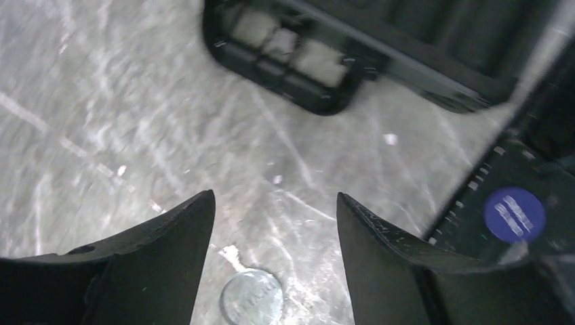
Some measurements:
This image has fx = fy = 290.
whats the distance to the blue disc located at [514, 214] from the gripper fingers
I need it in inches. Just the number. 9.1
